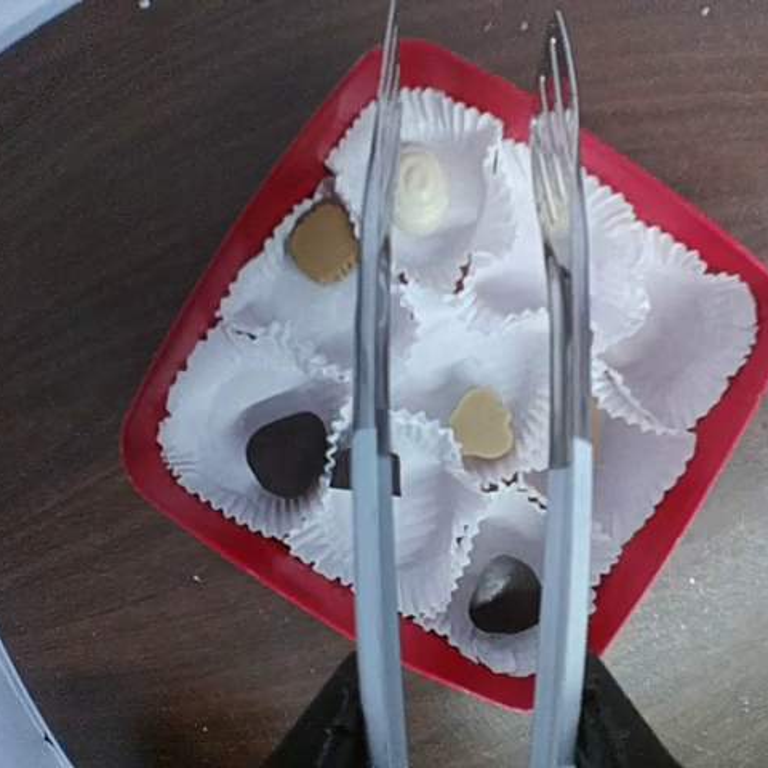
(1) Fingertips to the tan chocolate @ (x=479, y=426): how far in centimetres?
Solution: 12.0
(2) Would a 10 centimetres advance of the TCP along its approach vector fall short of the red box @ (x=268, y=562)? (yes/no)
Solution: No
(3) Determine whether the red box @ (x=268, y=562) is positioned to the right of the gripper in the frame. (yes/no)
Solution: No
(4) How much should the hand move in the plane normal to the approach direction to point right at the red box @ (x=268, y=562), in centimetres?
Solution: left 7.1 and down 3.7
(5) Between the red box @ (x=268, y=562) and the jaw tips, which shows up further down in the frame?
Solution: The jaw tips
